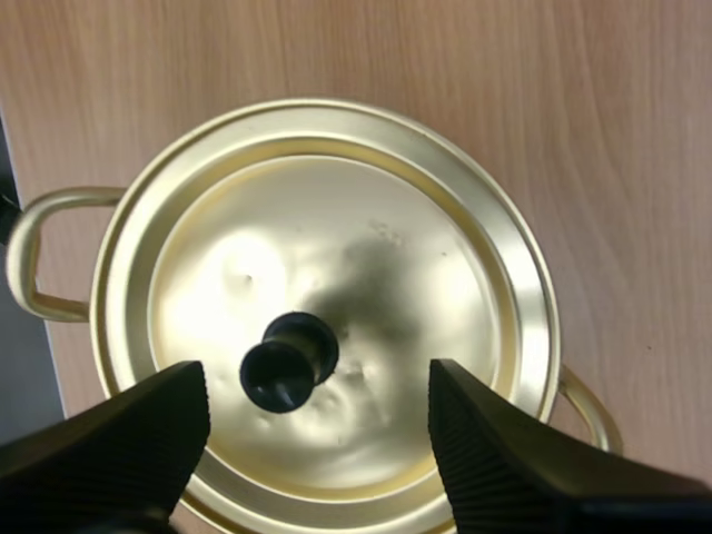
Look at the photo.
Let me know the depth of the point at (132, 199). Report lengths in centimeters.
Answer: roughly 14.8 centimeters
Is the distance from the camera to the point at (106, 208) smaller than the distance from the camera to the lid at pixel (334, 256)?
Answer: no
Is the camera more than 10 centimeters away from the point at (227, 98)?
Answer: yes
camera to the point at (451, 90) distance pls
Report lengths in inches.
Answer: roughly 8.0 inches
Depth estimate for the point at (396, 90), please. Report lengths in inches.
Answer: roughly 8.2 inches
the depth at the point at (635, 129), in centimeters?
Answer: roughly 19.4 centimeters
